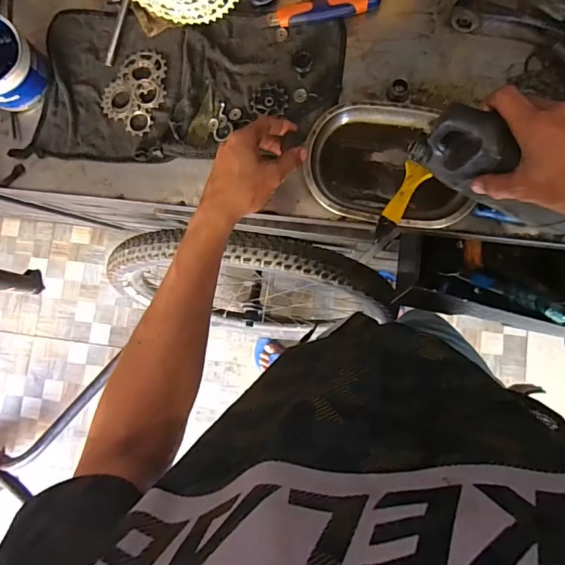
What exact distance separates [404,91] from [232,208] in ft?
0.96

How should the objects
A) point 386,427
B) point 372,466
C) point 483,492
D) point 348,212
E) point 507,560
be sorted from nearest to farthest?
point 507,560, point 483,492, point 372,466, point 386,427, point 348,212

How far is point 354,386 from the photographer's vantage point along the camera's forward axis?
13.88 inches

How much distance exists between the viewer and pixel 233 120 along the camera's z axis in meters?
0.57

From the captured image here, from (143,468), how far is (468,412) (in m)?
0.27

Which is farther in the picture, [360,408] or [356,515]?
[360,408]

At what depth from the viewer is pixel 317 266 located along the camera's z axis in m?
0.79

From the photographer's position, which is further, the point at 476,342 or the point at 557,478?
the point at 476,342

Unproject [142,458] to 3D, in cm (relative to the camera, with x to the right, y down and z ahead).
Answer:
(-11.8, 14.5, 39.2)

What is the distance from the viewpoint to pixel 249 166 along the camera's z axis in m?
0.42

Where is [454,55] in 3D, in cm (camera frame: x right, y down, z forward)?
(23.2, -30.8, 54.2)

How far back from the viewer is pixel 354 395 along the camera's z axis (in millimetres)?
342

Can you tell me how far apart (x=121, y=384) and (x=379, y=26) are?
0.54 metres

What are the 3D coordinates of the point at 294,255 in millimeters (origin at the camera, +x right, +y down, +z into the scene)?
(22, -54, 770)

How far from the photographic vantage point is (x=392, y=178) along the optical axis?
0.55 meters

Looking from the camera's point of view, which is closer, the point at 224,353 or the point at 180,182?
the point at 180,182

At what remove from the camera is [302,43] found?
0.56 m

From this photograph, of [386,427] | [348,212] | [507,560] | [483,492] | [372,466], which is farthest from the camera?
[348,212]

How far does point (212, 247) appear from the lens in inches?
16.57

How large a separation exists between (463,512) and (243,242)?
595 mm

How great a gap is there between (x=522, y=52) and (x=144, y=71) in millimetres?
515

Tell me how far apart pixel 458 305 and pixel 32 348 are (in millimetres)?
1379

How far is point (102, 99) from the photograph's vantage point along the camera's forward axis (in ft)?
1.93
